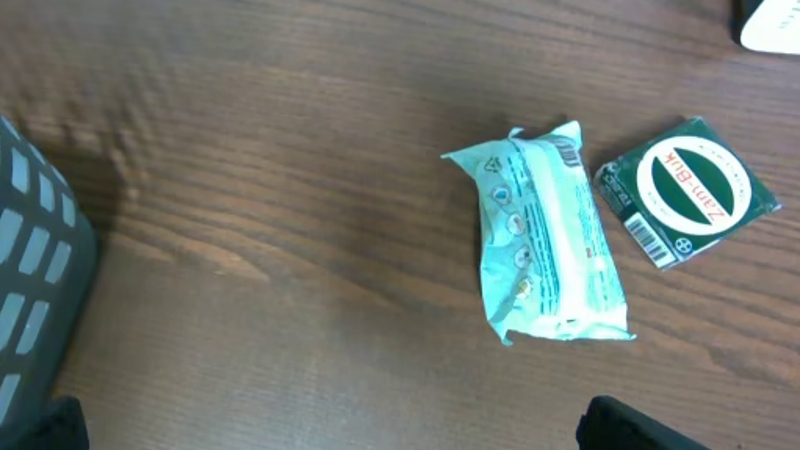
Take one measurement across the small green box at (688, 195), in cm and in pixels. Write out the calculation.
Actual size ≈ 6.3 cm
Edge pixels: (656, 138), (715, 243)
Size in pixels = √((715 - 656)² + (243 - 138)²) = 120 px
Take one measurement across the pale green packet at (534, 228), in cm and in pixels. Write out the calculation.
Actual size ≈ 11.1 cm
Edge pixels: (510, 133), (564, 339)
Size in pixels = √((564 - 510)² + (339 - 133)²) = 213 px
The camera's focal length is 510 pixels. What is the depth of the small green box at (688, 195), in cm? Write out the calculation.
Distance = focal length · actual size / size in pixels = 510 · 6.3 / 120 = 26.8 cm
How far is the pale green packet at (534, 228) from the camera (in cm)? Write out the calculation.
Distance = focal length · actual size / size in pixels = 510 · 11.1 / 213 = 26.6 cm
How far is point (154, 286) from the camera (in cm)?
30.5
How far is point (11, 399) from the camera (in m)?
0.245
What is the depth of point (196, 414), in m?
0.282
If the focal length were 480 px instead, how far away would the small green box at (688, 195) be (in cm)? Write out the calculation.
Distance = focal length · actual size / size in pixels = 480 · 6.3 / 120 = 25.2 cm
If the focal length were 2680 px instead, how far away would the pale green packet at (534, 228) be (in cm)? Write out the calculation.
Distance = focal length · actual size / size in pixels = 2680 · 11.1 / 213 = 139.7 cm
